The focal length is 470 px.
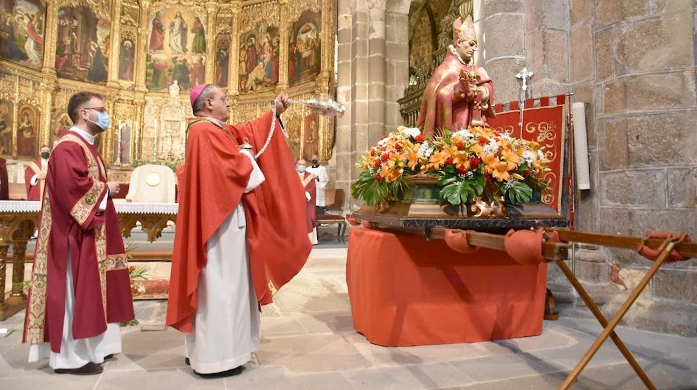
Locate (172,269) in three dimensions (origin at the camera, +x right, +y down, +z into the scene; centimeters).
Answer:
(-104, 44, 281)

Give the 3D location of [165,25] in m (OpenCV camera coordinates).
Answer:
(-6.20, -5.75, 16.08)

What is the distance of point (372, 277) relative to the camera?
3396 millimetres

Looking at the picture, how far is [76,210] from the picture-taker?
2764mm

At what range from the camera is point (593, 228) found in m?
4.50

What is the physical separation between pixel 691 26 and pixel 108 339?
195 inches

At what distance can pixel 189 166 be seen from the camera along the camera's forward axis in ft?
9.20

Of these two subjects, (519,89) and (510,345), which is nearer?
(510,345)

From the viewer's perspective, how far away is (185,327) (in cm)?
272

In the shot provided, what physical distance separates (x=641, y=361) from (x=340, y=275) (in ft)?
12.8

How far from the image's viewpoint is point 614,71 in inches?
169

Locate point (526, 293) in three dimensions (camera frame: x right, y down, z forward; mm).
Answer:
(1372, 754, 3646)

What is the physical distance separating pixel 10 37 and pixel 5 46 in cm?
30

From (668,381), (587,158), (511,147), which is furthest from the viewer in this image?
(587,158)

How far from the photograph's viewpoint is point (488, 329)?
3521 millimetres

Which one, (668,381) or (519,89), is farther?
(519,89)

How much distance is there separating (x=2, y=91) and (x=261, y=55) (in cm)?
707

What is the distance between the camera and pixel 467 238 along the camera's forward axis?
8.69ft

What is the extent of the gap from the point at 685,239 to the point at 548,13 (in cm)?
372

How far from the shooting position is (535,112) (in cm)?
482

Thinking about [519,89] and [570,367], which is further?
[519,89]

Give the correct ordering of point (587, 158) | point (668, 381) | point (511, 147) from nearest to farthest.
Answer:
1. point (668, 381)
2. point (511, 147)
3. point (587, 158)

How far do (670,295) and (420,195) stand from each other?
7.63ft
